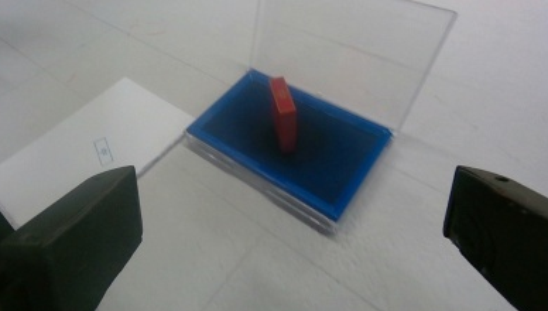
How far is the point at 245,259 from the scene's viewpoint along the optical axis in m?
0.190

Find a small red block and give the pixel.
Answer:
[283, 113]

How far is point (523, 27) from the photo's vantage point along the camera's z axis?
0.313m

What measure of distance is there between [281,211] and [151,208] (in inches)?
3.63

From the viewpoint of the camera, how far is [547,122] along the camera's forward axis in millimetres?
241

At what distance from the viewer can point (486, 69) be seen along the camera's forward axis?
27.9 cm

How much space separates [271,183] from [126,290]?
0.112 meters

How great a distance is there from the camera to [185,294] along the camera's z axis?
179 millimetres

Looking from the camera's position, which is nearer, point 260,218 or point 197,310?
point 197,310

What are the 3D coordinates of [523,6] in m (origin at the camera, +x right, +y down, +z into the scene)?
(0.263, -0.158, 0.334)

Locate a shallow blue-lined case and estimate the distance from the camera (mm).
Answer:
(332,170), 207 mm

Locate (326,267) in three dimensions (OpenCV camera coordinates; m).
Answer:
(0.032, 0.068, 0.185)

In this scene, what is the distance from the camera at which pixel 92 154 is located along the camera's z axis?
0.244 metres

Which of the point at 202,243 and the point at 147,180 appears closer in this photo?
the point at 202,243

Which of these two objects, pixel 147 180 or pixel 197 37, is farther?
pixel 197 37

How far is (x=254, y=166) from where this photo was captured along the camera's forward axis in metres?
0.212

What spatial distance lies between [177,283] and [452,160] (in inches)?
8.11

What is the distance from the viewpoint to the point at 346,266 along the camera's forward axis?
185 millimetres

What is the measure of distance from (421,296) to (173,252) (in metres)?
0.151
